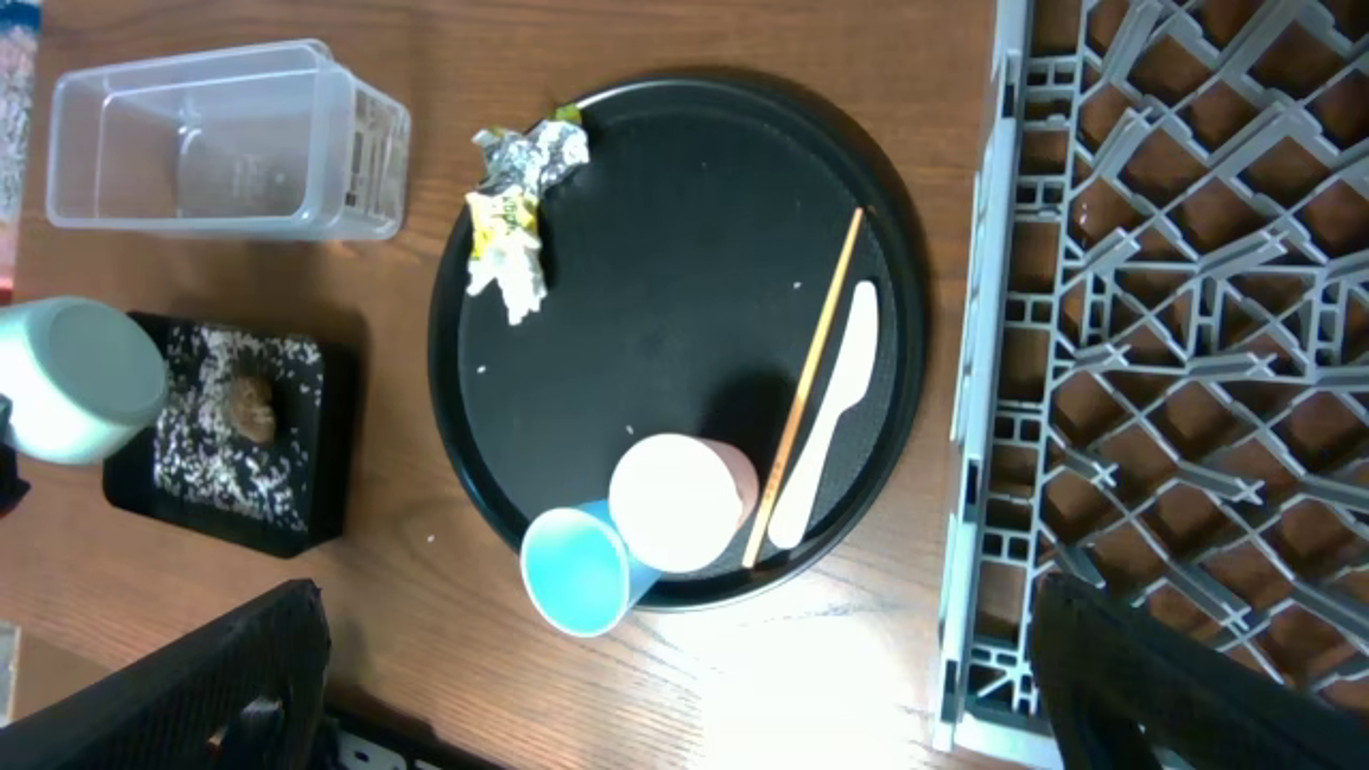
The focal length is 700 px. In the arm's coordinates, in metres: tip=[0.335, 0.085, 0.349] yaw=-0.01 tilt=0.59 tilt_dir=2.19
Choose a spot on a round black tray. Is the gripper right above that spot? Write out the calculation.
Round black tray: pixel (691, 225)
Where the gripper would land: (890, 463)
Error right in the picture ≈ -0.132 m
Error up in the picture ≈ 0.157 m
Picture right, in the arm's axes = (cos(yaw), sin(yaw)) = (cos(-0.01), sin(-0.01)) = (1.000, -0.010)
Picture up, in the arm's axes = (-sin(yaw), cos(yaw)) = (0.010, 1.000)
Move = error right · picture right + error up · picture up = -0.132 · (1.000, -0.010) + 0.157 · (0.010, 1.000) = (-0.130, 0.158) m
New position = tip + move = (0.335, 0.085) + (-0.130, 0.158) = (0.205, 0.243) m
Length of the move = √((-0.130)² + 0.158²) = 0.205 m
Lined up (within 0.02 m)? 0.205 ≥ 0.02, so no
